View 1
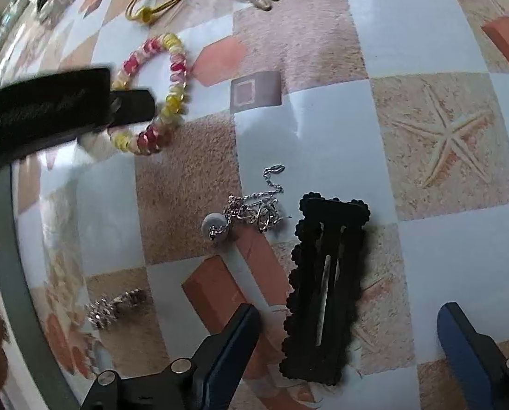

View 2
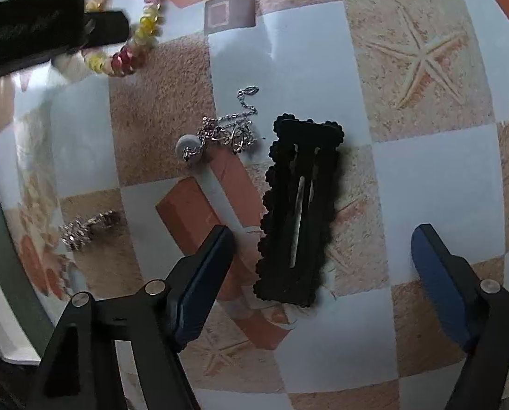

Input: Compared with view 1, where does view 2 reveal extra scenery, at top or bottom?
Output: bottom
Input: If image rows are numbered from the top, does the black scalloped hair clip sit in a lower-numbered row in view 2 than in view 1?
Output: yes
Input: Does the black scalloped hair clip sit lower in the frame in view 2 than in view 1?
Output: no
